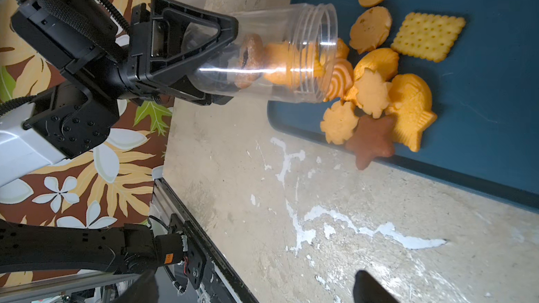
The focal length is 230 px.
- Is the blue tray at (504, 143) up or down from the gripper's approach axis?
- Up
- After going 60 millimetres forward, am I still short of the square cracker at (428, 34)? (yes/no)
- Yes
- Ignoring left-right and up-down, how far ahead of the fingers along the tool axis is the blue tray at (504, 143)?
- ~88 millimetres
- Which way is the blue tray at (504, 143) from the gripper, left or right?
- Right
